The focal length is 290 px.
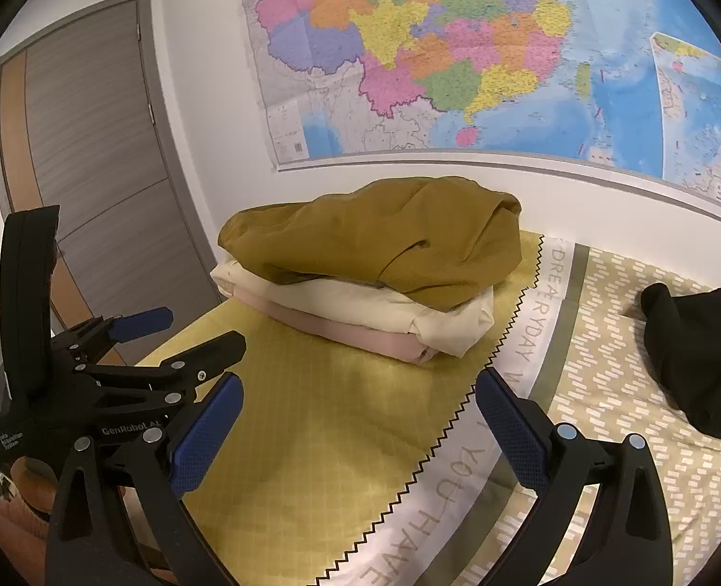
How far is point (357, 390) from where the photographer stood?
26.8 cm

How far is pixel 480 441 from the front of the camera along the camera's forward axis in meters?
0.199

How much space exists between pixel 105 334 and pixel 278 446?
0.565 ft

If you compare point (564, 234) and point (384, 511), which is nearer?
point (384, 511)

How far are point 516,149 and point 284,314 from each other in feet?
1.220

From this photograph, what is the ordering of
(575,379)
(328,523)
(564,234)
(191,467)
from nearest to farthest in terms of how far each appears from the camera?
(191,467)
(328,523)
(575,379)
(564,234)

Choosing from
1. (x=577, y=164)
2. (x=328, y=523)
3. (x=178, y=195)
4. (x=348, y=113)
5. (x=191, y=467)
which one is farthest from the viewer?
(x=178, y=195)

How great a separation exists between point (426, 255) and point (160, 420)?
224 millimetres

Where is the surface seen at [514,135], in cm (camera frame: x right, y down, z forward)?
(20.1, -20.4, 30.3)

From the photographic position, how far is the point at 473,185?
1.004 feet

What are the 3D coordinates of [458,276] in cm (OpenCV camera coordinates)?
(8.1, -1.4, 23.5)

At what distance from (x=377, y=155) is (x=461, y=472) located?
18.85 inches

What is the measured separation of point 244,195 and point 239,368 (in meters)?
0.752

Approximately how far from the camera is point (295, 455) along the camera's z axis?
0.219 meters

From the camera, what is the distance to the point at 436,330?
252mm

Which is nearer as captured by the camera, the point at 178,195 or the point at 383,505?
the point at 383,505

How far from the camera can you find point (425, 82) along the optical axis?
13.33 inches

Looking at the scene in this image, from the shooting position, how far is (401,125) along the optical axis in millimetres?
409

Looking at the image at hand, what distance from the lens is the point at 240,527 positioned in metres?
0.163

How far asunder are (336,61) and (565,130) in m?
0.393

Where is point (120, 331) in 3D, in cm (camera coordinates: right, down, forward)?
(-18.3, 2.9, 16.7)

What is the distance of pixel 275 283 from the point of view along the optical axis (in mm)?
335

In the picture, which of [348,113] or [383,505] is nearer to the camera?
[383,505]
